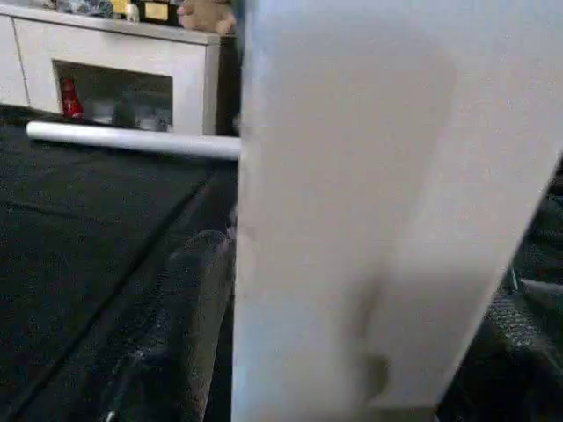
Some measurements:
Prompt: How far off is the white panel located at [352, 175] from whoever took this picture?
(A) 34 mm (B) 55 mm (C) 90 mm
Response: (B) 55 mm

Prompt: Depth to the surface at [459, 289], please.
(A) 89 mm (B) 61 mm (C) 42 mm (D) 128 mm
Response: (B) 61 mm

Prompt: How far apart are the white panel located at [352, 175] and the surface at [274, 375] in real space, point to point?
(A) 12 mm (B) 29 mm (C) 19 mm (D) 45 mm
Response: (D) 45 mm

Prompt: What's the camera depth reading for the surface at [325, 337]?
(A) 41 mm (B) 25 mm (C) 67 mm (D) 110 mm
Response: (C) 67 mm

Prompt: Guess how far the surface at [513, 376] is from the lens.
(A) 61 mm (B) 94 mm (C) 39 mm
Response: (A) 61 mm

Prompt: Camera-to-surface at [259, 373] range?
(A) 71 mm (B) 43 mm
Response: (A) 71 mm

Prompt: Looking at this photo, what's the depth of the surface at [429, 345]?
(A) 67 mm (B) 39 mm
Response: (A) 67 mm

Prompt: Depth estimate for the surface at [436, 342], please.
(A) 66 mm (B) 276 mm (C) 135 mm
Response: (A) 66 mm

